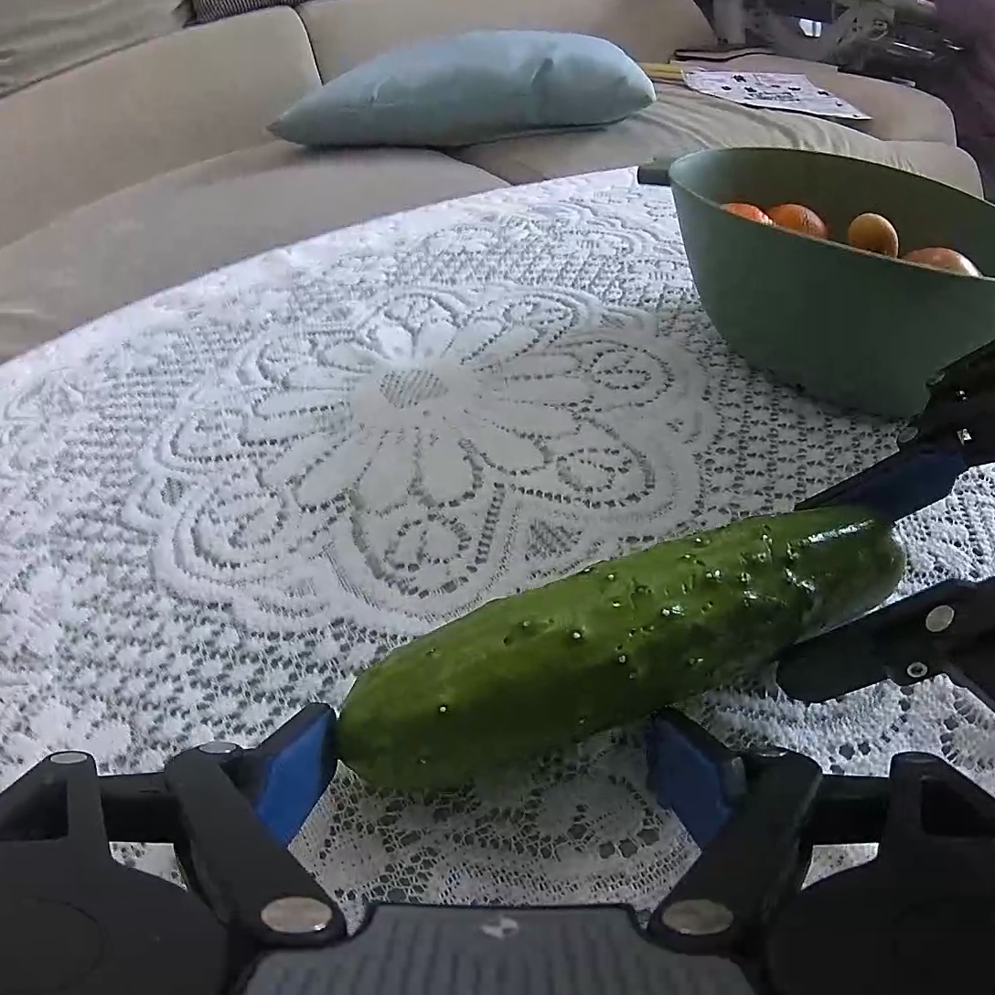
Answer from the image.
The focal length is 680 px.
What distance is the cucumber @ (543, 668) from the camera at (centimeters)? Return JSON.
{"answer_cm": 13.7}
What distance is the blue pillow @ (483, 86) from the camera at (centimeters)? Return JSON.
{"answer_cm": 64.0}
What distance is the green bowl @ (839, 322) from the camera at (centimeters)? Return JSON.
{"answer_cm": 21.5}
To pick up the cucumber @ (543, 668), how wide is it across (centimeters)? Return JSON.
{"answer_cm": 3.5}
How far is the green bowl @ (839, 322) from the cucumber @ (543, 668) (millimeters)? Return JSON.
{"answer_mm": 175}
